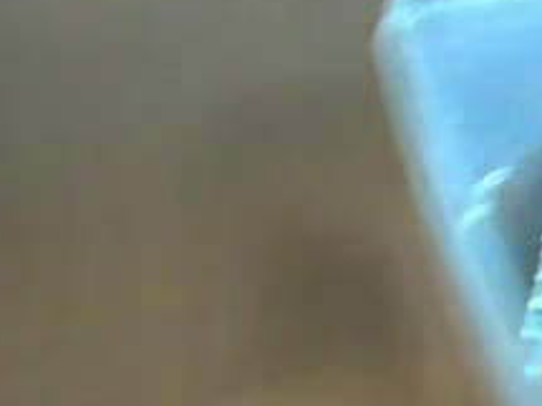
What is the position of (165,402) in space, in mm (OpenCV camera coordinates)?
(-41, 78, 316)

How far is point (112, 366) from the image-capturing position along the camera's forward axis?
0.33m

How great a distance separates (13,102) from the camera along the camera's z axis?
0.46 m

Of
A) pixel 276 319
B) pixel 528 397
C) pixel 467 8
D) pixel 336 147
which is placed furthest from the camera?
pixel 336 147

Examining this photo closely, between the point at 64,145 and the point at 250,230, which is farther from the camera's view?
the point at 64,145

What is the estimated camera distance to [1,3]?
20.65 inches

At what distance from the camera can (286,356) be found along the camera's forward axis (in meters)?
0.32

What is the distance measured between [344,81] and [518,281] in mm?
148

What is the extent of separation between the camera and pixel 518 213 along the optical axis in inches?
13.59

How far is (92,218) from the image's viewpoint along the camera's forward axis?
1.280ft

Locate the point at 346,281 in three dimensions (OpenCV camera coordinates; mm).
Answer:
(32, 33, 339)

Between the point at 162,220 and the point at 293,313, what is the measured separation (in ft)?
0.28

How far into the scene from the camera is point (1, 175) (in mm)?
421

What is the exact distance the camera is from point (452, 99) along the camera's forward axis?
335 millimetres

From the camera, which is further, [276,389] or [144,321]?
[144,321]

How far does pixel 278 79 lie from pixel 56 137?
0.384 ft

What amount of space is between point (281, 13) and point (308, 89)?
0.07 metres

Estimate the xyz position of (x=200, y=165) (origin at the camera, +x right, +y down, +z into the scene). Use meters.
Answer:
(-0.033, -0.017, 0.400)

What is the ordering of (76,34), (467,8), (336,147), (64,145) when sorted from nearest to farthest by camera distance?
(467,8) < (336,147) < (64,145) < (76,34)

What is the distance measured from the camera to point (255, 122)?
413 mm

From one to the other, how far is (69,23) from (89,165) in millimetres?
122

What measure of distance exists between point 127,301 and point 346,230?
0.325ft

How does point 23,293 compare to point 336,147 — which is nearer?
point 23,293
